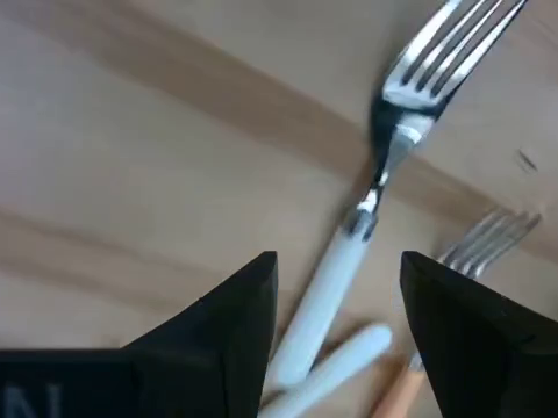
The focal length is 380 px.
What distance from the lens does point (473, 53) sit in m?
0.118

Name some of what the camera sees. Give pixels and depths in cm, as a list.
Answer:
- wooden table (84, 152): 12.5 cm

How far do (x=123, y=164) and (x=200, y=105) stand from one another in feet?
0.107

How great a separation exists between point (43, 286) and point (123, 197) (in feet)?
0.162

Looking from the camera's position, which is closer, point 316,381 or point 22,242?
point 22,242

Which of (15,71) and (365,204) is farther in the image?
(365,204)

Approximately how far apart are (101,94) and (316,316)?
11.4cm

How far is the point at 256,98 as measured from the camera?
0.396 ft

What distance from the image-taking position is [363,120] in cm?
12.6

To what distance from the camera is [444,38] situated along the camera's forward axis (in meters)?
0.115

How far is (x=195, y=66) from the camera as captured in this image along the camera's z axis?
4.54 inches

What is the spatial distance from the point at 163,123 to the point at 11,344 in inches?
4.44

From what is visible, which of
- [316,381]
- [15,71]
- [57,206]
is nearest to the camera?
[15,71]

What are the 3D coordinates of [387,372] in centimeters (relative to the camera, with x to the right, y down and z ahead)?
(5.5, 8.2, 18.7)

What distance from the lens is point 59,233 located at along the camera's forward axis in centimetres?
13.9

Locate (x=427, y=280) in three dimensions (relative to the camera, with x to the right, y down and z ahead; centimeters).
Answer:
(3.5, 1.7, 8.6)

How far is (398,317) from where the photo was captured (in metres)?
0.170

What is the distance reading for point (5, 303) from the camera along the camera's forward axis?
0.151 m
